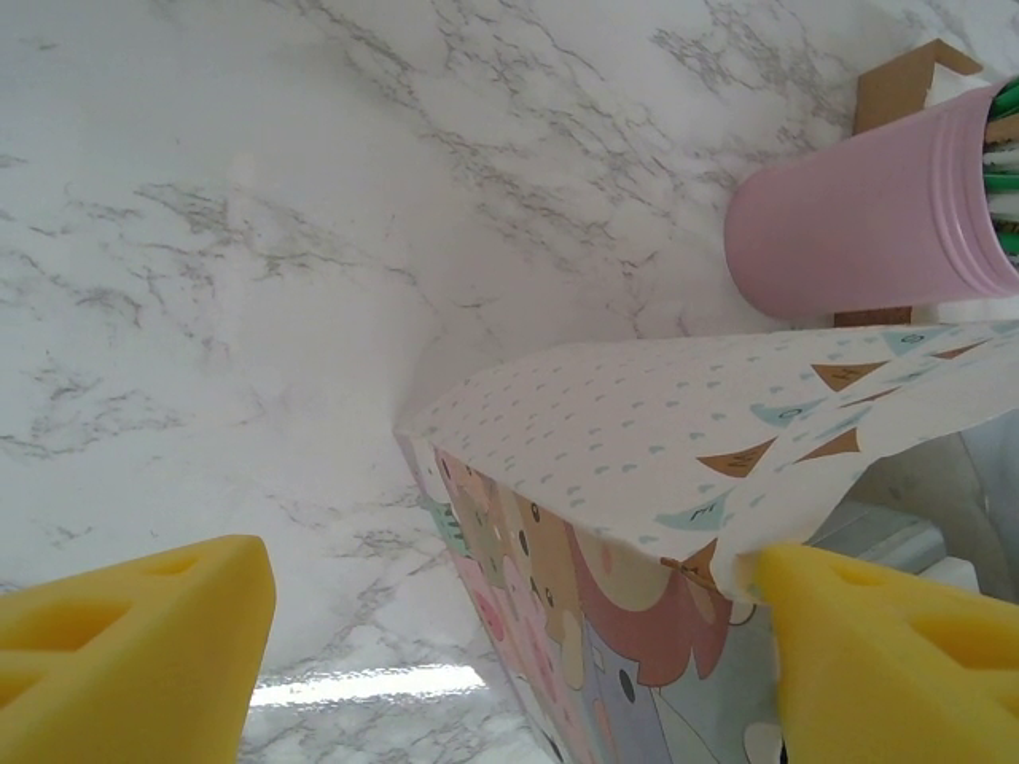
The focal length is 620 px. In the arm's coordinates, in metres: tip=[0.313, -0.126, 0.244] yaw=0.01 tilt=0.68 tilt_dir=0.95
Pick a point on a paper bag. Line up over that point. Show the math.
Paper bag: pixel (607, 484)
Where the gripper would land: (311, 450)
Offset right in the image: about 0.040 m
Offset up in the image: about 0.008 m (as if seen from straight overhead; perspective puts the point's pixel below the landing spot)
Image right, in the arm's axes = (cos(yaw), sin(yaw)) = (cos(0.01), sin(0.01)) = (1.000, 0.010)
Image up, in the arm's axes = (-sin(yaw), cos(yaw)) = (-0.010, 1.000)
Move = offset right * image right + offset up * image up = 0.040 * (1.000, 0.010) + 0.008 * (-0.010, 1.000) = (0.040, 0.008) m
Target = tip + move = (0.313, -0.126) + (0.040, 0.008) = (0.353, -0.118) m
Length of the move = sqrt(0.040^2 + 0.008^2) = 0.041 m
Lined up before the move (within 0.02 m)? 0.041 >= 0.02, so no
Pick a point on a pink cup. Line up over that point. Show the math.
Pink cup: pixel (876, 222)
Where the gripper would land: (311, 450)
Offset right in the image: about 0.268 m
Offset up in the image: about 0.121 m
Image right, in the arm's axes = (cos(yaw), sin(yaw)) = (cos(0.01), sin(0.01)) = (1.000, 0.010)
Image up, in the arm's axes = (-sin(yaw), cos(yaw)) = (-0.010, 1.000)
Move = offset right * image right + offset up * image up = 0.268 * (1.000, 0.010) + 0.121 * (-0.010, 1.000) = (0.267, 0.124) m
Target = tip + move = (0.313, -0.126) + (0.267, 0.124) = (0.580, -0.002) m
Length of the move = sqrt(0.267^2 + 0.124^2) = 0.294 m
Lined up before the move (within 0.02 m)? 0.294 >= 0.02, so no
